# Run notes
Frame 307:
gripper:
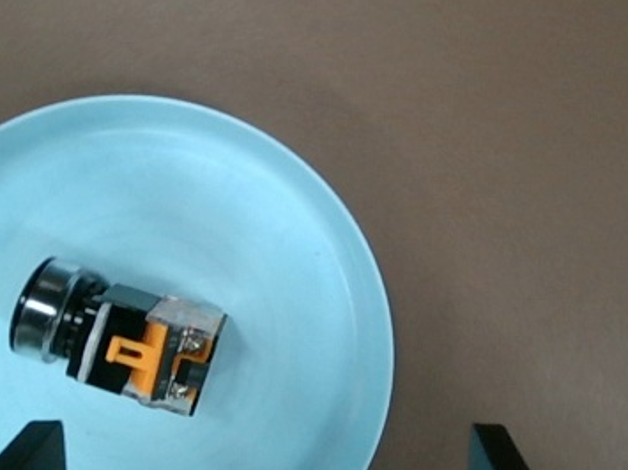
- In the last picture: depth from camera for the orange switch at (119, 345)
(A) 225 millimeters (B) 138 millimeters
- A
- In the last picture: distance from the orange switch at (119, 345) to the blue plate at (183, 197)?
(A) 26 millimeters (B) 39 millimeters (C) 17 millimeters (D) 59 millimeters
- D
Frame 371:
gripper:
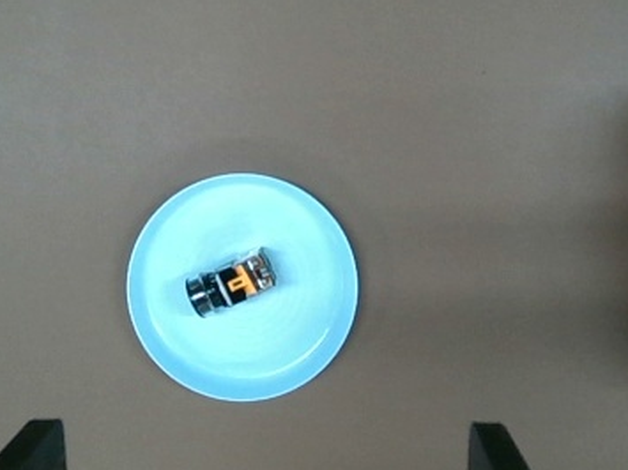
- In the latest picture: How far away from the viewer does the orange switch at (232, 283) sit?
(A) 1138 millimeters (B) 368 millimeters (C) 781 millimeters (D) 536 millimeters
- D
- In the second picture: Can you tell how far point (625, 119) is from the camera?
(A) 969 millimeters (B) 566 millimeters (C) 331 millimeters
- B
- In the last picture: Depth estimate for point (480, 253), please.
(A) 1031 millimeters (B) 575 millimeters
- B
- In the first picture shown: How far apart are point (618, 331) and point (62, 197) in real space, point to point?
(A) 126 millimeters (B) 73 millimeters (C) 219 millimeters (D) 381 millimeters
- C
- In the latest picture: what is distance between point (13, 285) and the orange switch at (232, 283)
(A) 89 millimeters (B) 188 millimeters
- B
